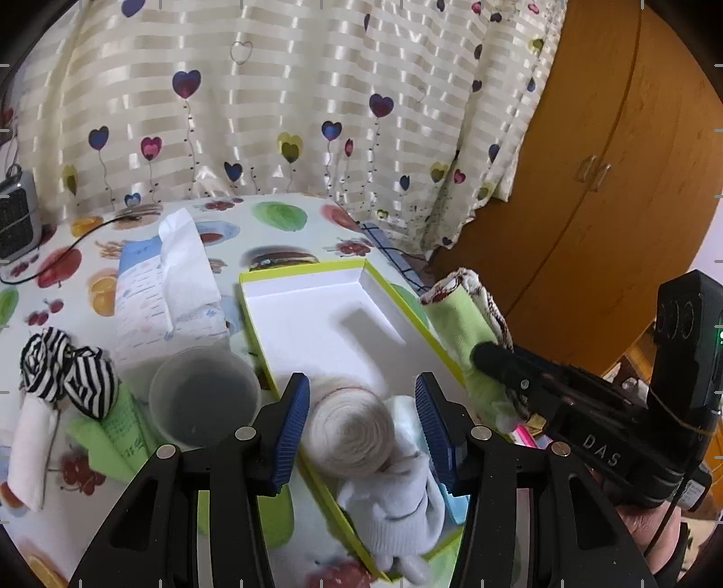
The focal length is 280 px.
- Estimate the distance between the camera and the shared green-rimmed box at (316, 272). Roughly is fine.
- Approx. 302 mm
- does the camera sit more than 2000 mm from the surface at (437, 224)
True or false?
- False
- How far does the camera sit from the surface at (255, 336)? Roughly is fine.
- Approx. 219 mm
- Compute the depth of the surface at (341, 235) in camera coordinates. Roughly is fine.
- Approx. 418 mm
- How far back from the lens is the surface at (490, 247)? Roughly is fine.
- Approx. 897 mm
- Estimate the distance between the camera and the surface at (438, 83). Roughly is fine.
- Approx. 543 mm
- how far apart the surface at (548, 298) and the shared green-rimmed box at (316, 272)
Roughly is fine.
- Approx. 790 mm
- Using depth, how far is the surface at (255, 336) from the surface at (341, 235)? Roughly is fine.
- Approx. 246 mm
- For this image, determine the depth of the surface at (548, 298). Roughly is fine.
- Approx. 748 mm
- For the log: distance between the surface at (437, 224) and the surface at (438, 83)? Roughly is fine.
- Approx. 497 mm
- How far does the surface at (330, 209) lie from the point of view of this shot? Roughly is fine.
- Approx. 470 mm
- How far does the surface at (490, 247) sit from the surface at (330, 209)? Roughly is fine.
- Approx. 669 mm
